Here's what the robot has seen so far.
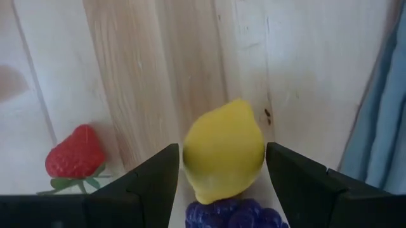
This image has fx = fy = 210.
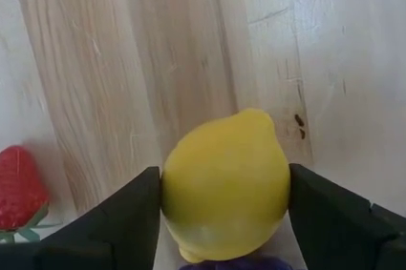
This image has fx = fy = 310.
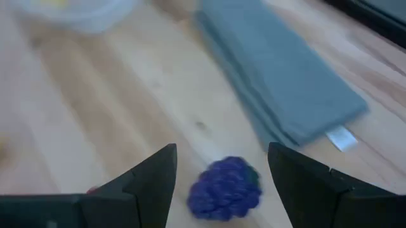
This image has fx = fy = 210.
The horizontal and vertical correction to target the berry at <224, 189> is 0.5 centimetres right and 5.2 centimetres down.
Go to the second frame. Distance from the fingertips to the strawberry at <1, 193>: 8.2 centimetres.
